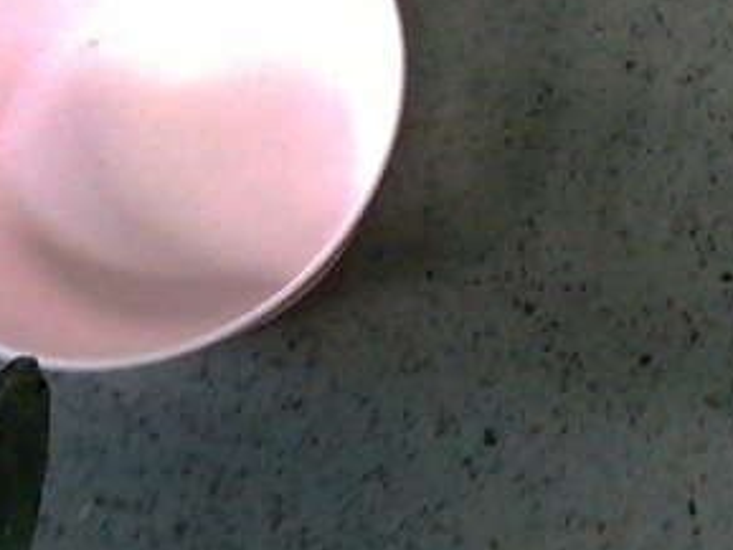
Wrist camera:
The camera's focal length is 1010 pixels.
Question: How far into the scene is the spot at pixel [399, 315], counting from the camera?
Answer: 9.2 inches.

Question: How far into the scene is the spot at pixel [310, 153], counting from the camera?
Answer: 9.7 inches.

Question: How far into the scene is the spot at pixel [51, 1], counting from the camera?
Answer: 9.9 inches.

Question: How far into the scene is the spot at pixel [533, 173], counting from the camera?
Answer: 9.4 inches.

